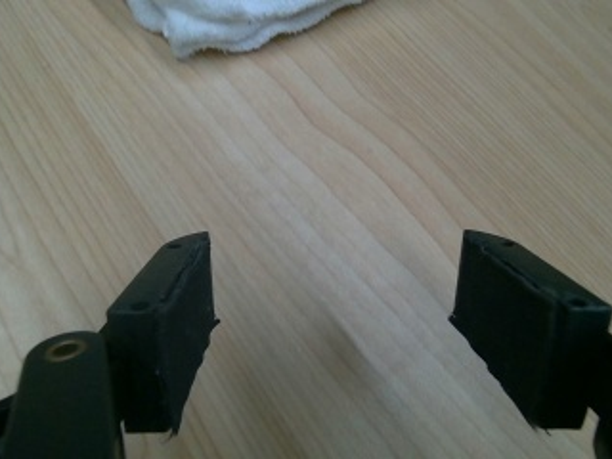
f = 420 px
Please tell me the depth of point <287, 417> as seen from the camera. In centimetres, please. 12.0 cm
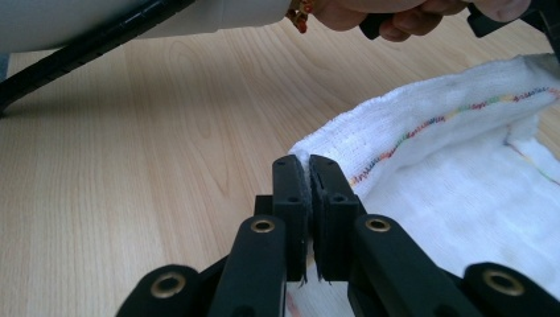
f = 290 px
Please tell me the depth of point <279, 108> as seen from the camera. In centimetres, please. 23.6 cm
